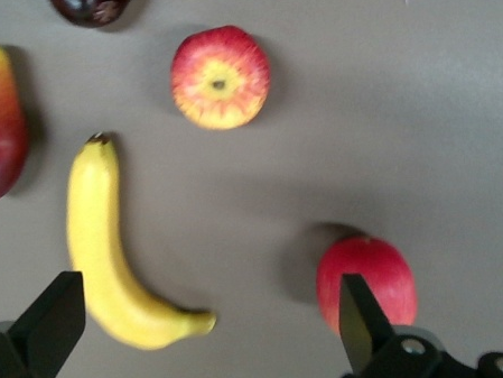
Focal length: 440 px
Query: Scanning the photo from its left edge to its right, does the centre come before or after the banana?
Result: after
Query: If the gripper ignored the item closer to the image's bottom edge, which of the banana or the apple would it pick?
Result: the apple
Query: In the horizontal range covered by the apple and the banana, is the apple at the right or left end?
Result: right
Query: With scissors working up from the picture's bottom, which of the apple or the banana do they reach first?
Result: the banana
